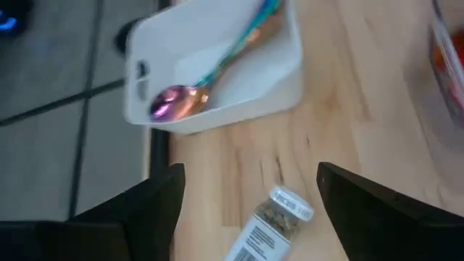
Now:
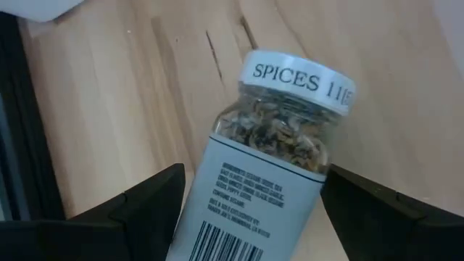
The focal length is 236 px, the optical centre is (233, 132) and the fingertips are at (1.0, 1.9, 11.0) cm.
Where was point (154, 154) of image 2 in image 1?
[223, 216]
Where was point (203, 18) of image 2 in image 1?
[260, 153]
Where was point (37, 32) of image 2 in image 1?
[177, 138]
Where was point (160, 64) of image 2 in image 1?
[235, 169]
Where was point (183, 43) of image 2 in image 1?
[248, 163]
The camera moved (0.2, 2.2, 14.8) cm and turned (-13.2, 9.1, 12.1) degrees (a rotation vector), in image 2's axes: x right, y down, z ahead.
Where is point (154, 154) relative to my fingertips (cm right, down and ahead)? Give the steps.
Same point in image 1: (223, 216)
Lens distortion: small
Without the rotation = (223, 216) rotated by (13.2, -9.1, -12.1) degrees = (198, 164)
Shift in x = 198 - 154 = 44 px
Pixels from centre = 198 - 233 = -35 px
Depth = (focal length · move right - pixels from centre · move ahead) / shift = (236 · 0.2 - (-35) · 14.8) / 44 = (47.2 - (-518)) / 44 = 565.2 / 44 = 12.8 cm
Right of the camera = (x - centre x) · depth / focal length = (154 - 233) · 12.8 / 236 = -4.3 cm
Down from the camera = (y - centre y) · depth / focal length = (154 - 132) · 12.8 / 236 = 1.2 cm
Offset = (right, down, depth) - fingertips = (-4.3, 1.2, 12.8) - (1.0, 1.9, 11.0) = (-5.3, -0.7, 1.8) cm
Between the fingers? no
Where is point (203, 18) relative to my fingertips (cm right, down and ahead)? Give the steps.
Same point in image 1: (260, 153)
Lens distortion: small
Without the rotation = (260, 153) rotated by (13.2, -9.1, -12.1) degrees = (221, 96)
Shift in y = 96 - 18 = 78 px
Pixels from centre = 96 - 132 = -36 px
Depth = (focal length · move down - pixels from centre · move ahead) / shift = (236 · 2.2 - (-36) · 14.8) / 78 = (519.2 - (-532.8)) / 78 = 1052 / 78 = 13.5 cm
Right of the camera = (x - centre x) · depth / focal length = (203 - 233) · 13.5 / 236 = -1.7 cm
Down from the camera = (y - centre y) · depth / focal length = (18 - 132) · 13.5 / 236 = -6.5 cm
Offset = (right, down, depth) - fingertips = (-1.7, -6.5, 13.5) - (1.0, 1.9, 11.0) = (-2.7, -8.4, 2.5) cm
Between the fingers? no
